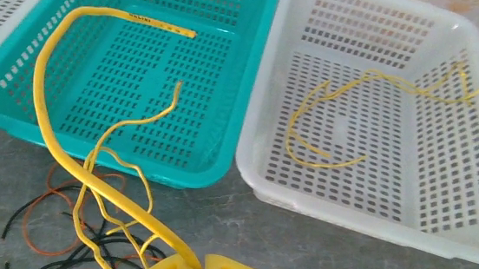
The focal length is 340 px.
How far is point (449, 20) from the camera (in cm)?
45.3
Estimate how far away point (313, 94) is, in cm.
49.0
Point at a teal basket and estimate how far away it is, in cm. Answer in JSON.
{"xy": [115, 68], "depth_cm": 48.0}
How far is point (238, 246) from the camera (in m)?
0.376
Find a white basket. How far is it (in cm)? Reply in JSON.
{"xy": [410, 196], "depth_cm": 41.6}
